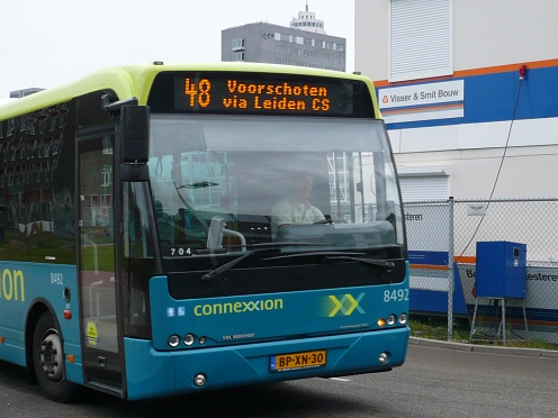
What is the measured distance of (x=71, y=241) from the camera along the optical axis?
874 cm

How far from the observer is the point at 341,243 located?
832 cm

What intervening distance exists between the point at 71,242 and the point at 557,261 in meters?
9.00

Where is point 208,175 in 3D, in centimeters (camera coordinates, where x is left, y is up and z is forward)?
(55, 26, 778)

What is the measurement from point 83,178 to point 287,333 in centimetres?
223

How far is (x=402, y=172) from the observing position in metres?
17.8

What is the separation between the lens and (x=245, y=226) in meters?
7.84

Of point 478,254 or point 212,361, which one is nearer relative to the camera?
point 212,361

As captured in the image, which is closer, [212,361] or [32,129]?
[212,361]

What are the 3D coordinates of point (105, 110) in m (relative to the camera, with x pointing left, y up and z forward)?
(1.44, 0.82, 8.16)

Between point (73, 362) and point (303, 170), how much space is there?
2.69 m

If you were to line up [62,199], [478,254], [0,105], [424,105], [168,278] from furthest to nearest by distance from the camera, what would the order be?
1. [424,105]
2. [478,254]
3. [0,105]
4. [62,199]
5. [168,278]

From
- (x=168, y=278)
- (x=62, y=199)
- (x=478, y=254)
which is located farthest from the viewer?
(x=478, y=254)

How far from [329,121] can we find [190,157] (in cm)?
142

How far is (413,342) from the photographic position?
1507 cm

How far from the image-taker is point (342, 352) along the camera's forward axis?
8.33 metres

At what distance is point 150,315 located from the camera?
752 centimetres

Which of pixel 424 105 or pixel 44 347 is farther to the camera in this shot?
pixel 424 105

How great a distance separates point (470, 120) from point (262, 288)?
9.86 m

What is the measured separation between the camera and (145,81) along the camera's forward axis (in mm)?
7808

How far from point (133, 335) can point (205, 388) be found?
0.69 m

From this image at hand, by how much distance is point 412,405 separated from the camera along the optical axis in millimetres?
9045

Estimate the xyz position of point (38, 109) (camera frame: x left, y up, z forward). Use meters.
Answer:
(2.36, 0.98, 9.63)
